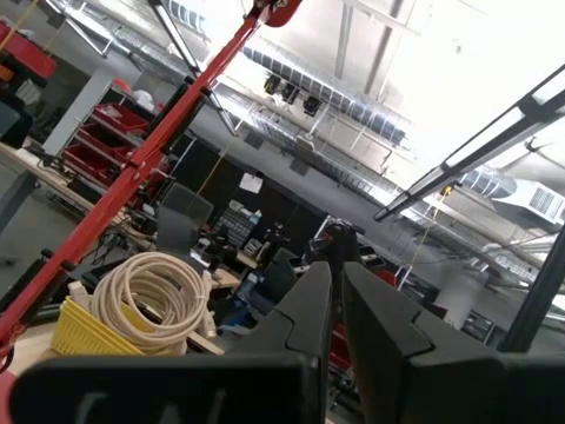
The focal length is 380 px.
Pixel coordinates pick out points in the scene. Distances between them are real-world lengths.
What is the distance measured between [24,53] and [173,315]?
9.010 ft

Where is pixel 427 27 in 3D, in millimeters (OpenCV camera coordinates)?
(1004, -1269, 2568)

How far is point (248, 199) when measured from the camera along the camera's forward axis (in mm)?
4653

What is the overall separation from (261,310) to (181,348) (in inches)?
130.51

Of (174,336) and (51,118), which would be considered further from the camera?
(51,118)

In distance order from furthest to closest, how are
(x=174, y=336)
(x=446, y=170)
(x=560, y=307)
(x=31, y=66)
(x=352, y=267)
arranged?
(x=560, y=307), (x=446, y=170), (x=31, y=66), (x=174, y=336), (x=352, y=267)

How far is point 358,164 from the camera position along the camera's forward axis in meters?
4.46

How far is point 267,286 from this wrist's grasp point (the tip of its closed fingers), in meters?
3.86

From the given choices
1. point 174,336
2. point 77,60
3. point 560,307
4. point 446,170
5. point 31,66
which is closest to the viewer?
point 174,336

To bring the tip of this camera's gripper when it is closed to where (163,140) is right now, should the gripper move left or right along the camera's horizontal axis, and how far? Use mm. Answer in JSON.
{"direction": "left", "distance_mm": 142}

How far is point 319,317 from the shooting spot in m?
0.07

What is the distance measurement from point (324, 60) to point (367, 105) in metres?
0.62

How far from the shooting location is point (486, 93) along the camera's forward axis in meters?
2.69

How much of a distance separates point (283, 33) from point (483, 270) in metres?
3.46

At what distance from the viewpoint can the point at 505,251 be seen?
4.21 meters

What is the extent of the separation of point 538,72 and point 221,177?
3.39m

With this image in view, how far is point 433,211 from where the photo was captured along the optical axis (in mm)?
4412

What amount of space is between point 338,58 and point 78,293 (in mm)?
3374

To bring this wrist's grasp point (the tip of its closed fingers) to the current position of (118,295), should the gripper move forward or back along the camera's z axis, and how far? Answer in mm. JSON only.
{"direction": "forward", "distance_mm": 438}

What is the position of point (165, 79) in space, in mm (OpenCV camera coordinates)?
(-1393, -1585, 4643)

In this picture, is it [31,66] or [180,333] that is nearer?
[180,333]

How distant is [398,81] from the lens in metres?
3.23

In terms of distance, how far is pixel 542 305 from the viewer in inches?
27.76

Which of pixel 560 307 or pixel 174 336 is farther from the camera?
pixel 560 307

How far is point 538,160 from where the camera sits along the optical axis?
123.54 inches

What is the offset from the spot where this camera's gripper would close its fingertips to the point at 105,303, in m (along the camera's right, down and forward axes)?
(-0.262, 0.107, 0.433)

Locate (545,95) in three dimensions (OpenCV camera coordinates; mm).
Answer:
(1189, -524, 1647)
